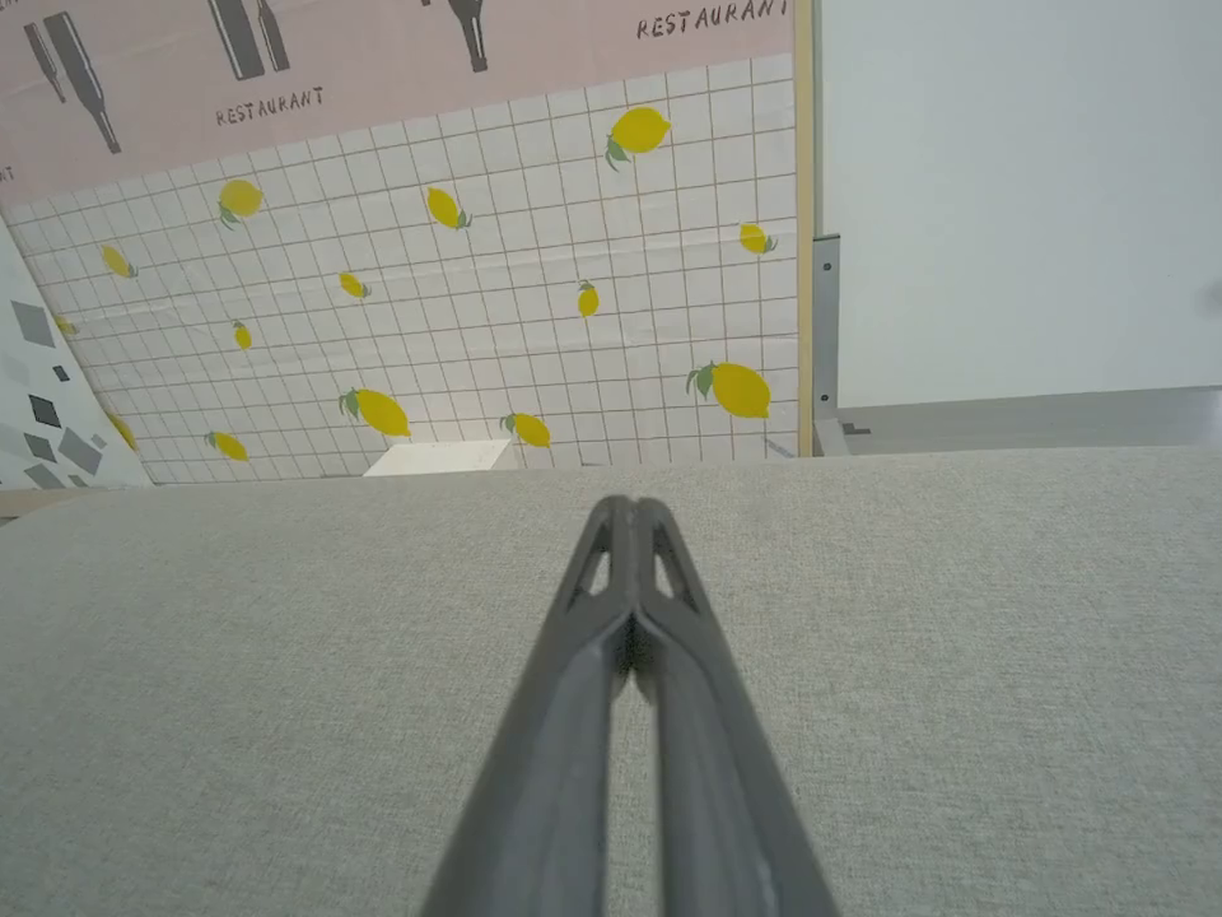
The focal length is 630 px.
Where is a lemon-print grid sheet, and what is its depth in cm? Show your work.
Pixel: (565, 307)
Endpoints: (396, 122), (449, 440)
Apparent span = √((449 - 396)² + (440 - 122)²) = 322 px
Real span ≈ 46.7 cm
Distance = focal length × real span / apparent span = 630 × 46.7 / 322 = 91.4 cm
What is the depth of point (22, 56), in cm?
86.1
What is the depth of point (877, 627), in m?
0.268
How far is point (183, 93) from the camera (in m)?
0.846
